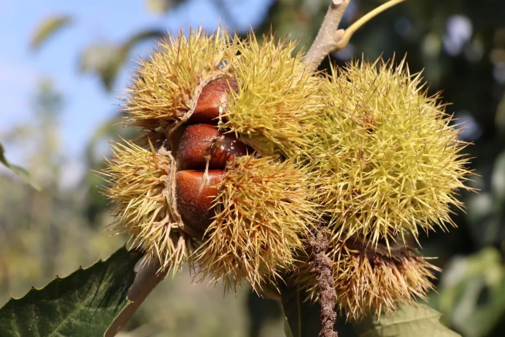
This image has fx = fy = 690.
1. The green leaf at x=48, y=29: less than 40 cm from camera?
No.
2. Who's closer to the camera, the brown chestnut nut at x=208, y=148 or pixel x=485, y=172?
brown chestnut nut at x=208, y=148
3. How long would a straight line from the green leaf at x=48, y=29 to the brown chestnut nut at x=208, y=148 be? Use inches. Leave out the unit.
25.3
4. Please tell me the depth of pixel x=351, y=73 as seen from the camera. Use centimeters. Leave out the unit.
28.4
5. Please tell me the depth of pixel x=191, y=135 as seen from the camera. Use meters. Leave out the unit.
0.264
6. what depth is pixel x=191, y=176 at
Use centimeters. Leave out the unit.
25.8
